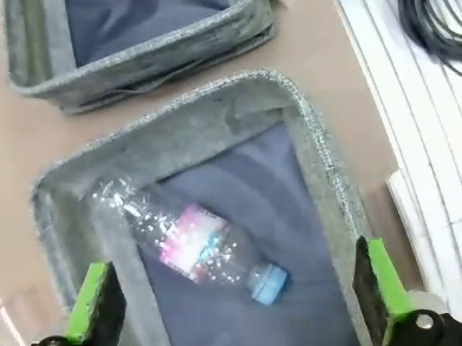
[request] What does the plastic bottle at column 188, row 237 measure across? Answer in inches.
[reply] 2.1 inches
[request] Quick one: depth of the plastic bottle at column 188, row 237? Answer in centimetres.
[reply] 31.4 centimetres
